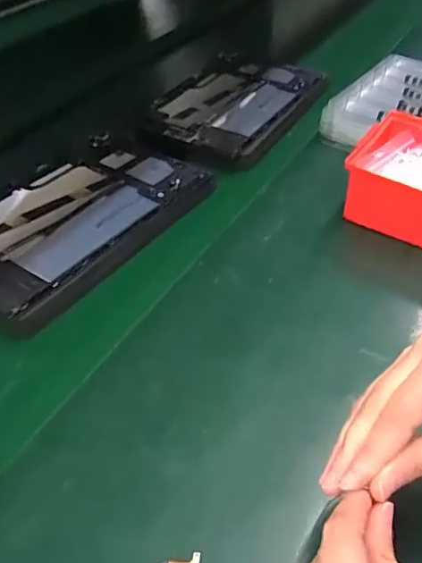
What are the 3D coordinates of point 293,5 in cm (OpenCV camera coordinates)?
(27.9, -90.9, 169.4)

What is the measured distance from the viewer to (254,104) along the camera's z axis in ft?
2.189

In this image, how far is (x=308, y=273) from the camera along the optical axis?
0.467 metres

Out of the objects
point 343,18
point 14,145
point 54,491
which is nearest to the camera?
point 54,491

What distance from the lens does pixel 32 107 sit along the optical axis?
721mm

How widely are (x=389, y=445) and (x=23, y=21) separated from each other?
3.366ft

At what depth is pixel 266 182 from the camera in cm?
57.5

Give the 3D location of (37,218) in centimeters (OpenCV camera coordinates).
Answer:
(-15.7, -5.9, 51.1)

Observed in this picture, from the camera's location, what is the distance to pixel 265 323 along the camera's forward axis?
428 millimetres

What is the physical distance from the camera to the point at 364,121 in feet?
1.962

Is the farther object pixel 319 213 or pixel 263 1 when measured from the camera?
pixel 263 1

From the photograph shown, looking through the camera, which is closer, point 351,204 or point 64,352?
point 64,352

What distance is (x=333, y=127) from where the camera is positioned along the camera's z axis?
1.967ft

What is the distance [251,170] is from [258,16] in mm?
1269

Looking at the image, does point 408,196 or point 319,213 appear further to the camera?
point 319,213

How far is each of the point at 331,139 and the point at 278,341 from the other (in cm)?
31.2

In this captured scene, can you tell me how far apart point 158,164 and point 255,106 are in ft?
0.578

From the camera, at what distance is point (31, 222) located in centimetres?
50.8

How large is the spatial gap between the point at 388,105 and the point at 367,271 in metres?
0.264

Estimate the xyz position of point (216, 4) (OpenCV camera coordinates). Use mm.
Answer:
(26, -831, 1578)

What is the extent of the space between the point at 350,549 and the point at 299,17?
1.851 m

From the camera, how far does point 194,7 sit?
61.15 inches

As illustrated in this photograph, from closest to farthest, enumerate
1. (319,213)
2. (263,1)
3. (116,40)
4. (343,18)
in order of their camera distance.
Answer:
(319,213), (116,40), (263,1), (343,18)
